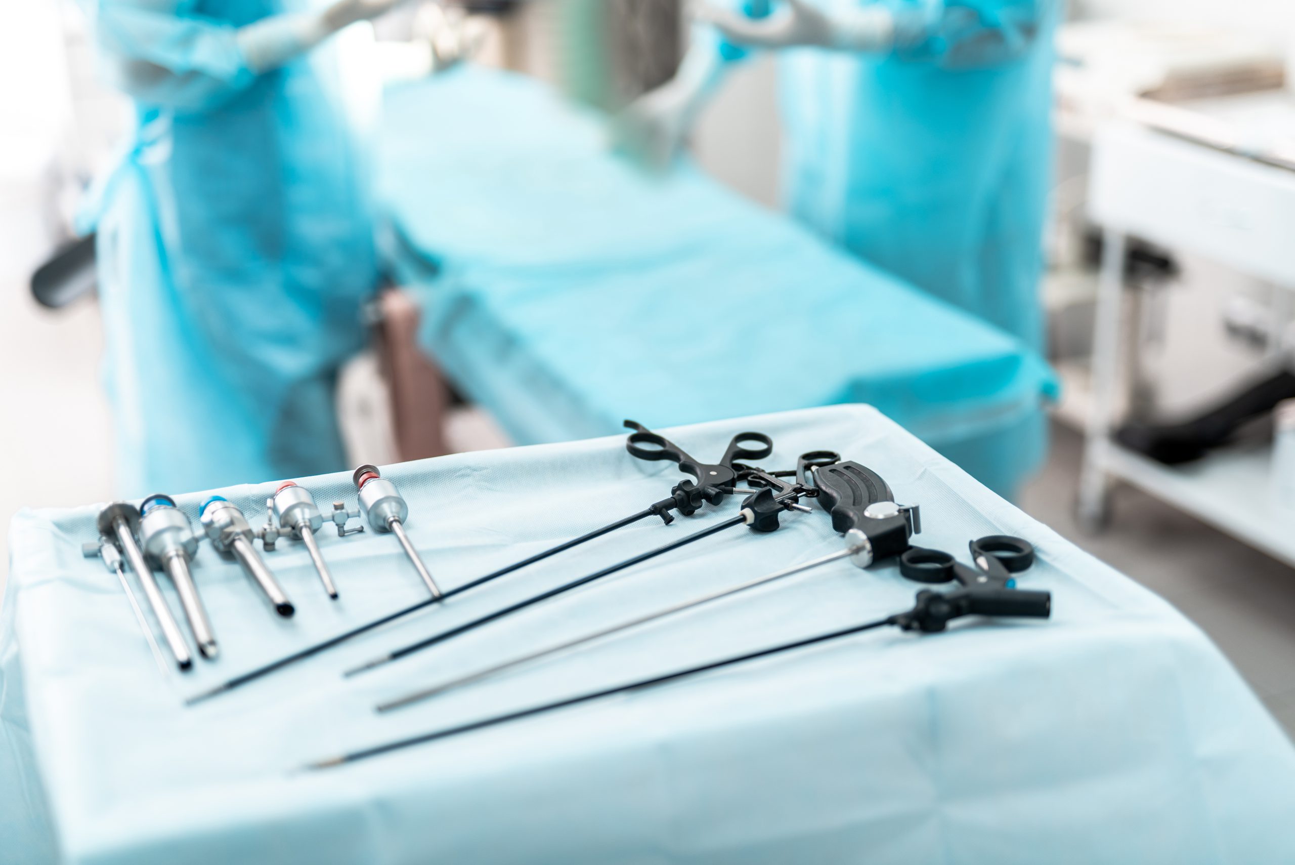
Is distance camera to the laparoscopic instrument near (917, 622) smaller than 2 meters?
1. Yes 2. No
1
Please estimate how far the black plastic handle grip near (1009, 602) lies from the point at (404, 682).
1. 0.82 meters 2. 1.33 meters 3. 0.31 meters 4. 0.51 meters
3
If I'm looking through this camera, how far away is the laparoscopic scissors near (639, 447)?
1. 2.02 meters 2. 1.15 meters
2
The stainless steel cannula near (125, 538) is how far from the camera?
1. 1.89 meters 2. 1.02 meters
2
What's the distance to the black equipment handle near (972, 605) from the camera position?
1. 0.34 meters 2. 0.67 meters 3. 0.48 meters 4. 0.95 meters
4
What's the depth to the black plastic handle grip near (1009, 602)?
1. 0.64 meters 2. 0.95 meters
2
